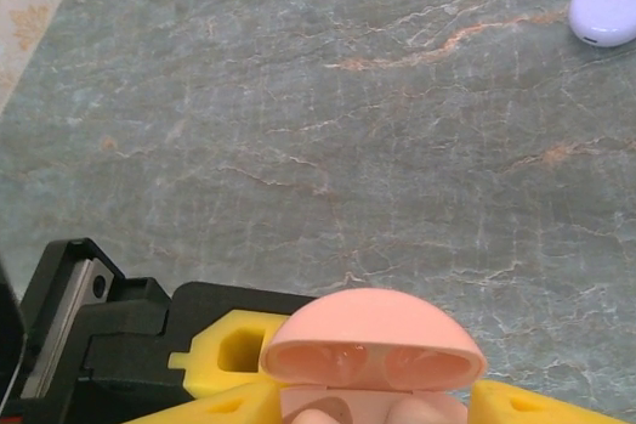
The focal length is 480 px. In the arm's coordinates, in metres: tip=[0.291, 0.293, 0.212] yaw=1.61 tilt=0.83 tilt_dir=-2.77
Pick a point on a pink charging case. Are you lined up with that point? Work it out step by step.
Pink charging case: at (373, 355)
Spot straight below the gripper: (387, 400)
Offset right in the picture ≈ -0.002 m
Offset up in the picture ≈ 0.009 m
Picture right, in the arm's axes = (cos(yaw), sin(yaw)) = (cos(1.61), sin(1.61)) = (-0.039, 0.999)
Picture up, in the arm's axes = (-sin(yaw), cos(yaw)) = (-0.999, -0.039)
Move = offset right × picture right + offset up × picture up = -0.002 × (-0.039, 0.999) + 0.009 × (-0.999, -0.039) = (-0.009, -0.002) m
New position = tip + move = (0.291, 0.293) + (-0.009, -0.002) = (0.282, 0.291) m
Length of the move = √((-0.009)² + (-0.002)²) = 0.009 m
Lined up (within 0.02 m)? 0.009 < 0.02, so yes
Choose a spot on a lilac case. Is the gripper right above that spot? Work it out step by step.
Lilac case: at (612, 6)
Spot straight below the gripper: (387, 400)
Offset right in the picture ≈ 0.094 m
Offset up in the picture ≈ 0.218 m
Picture right, in the arm's axes = (cos(yaw), sin(yaw)) = (cos(1.61), sin(1.61)) = (-0.039, 0.999)
Picture up, in the arm's axes = (-sin(yaw), cos(yaw)) = (-0.999, -0.039)
Move = offset right × picture right + offset up × picture up = 0.094 × (-0.039, 0.999) + 0.218 × (-0.999, -0.039) = (-0.221, 0.085) m
New position = tip + move = (0.291, 0.293) + (-0.221, 0.085) = (0.070, 0.378) m
Length of the move = √((-0.221)² + 0.085²) = 0.237 m
Lined up (within 0.02 m)? 0.237 ≥ 0.02, so no
